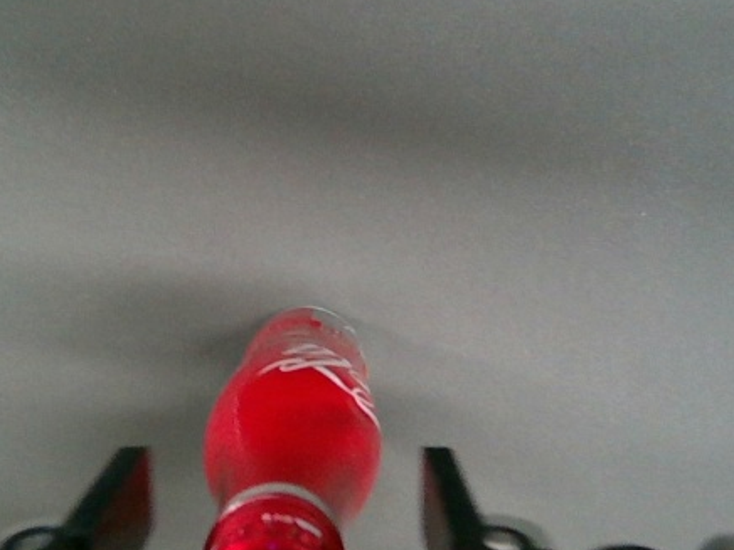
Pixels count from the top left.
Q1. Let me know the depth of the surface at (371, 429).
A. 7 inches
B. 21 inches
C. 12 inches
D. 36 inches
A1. A

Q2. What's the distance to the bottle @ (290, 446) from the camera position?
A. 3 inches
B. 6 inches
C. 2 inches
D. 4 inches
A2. B

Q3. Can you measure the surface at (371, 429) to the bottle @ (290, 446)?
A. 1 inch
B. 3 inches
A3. A

